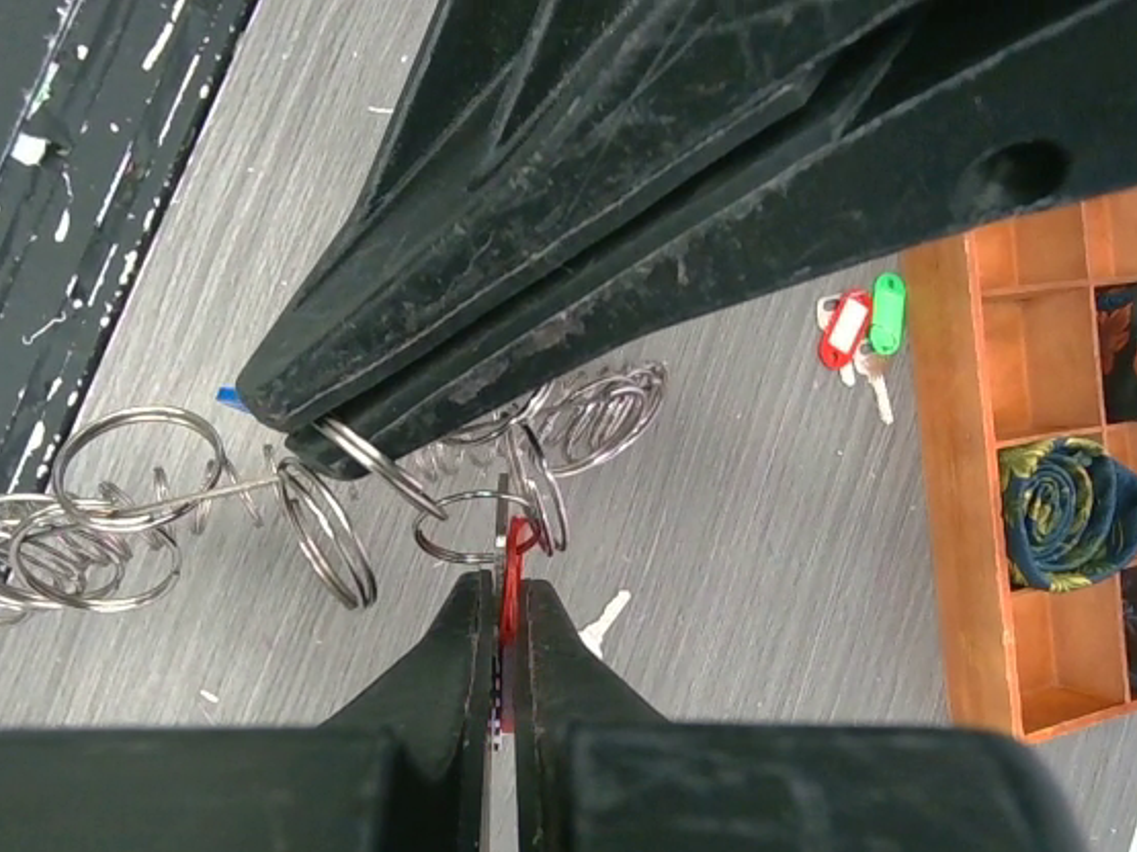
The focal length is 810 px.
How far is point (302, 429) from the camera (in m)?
0.10
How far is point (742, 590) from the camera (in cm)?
45.2
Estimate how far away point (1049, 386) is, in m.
0.49
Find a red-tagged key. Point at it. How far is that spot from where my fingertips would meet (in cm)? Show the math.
Where the fingertips would meet: at (505, 595), depth ≈ 14.9 cm
Red-tagged key: at (849, 324), depth ≈ 46.2 cm
Forward = object depth - fingertip depth = 46.2 - 14.9 = 31.3 cm
Right of the fingertips ≈ 19.3 cm
Down from the fingertips ≈ -11.8 cm
Total distance = √(forward² + right² + down²) = √(31.3² + 19.3² + (-11.8)²) = 38.6 cm
